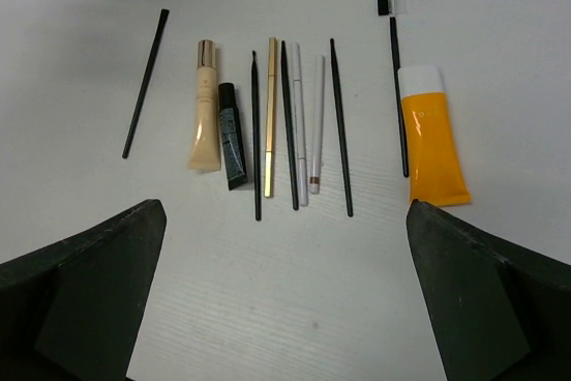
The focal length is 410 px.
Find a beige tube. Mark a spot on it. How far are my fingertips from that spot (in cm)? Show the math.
Where the fingertips would meet: pixel (283, 208), depth ≈ 14.9 cm
Beige tube: pixel (205, 157), depth ≈ 36.8 cm
Ahead = object depth - fingertip depth = 36.8 - 14.9 = 21.9 cm
Right of the fingertips ≈ -7.0 cm
Down from the fingertips ≈ -1.5 cm
Distance = √(ahead² + right² + down²) = √(21.9² + (-7.0)² + (-1.5)²) = 23.0 cm
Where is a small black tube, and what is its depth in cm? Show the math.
Position in the image: (230, 121)
Edges: (224, 83), (238, 186)
Size in pixels = √((238 - 224)² + (186 - 83)²) = 104 px
Physical size ≈ 9.7 cm
Distance from the camera = focal length · physical size / size in pixels = 410 · 9.7 / 104 = 38.2 cm
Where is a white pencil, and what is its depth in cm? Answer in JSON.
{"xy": [318, 138], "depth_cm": 35.6}
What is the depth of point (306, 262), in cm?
33.6
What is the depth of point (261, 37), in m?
0.40
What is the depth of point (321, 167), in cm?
35.3
